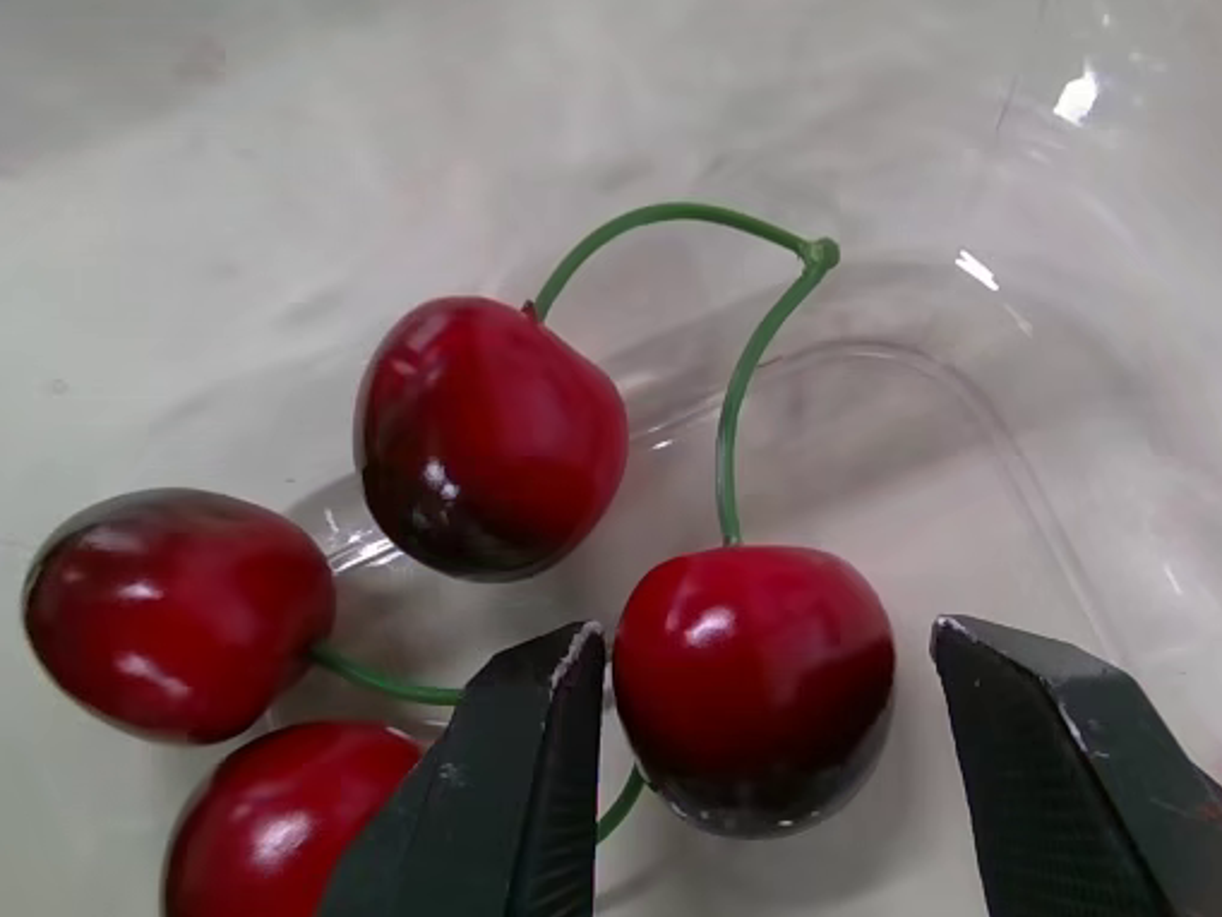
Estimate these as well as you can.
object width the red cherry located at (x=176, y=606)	28 mm
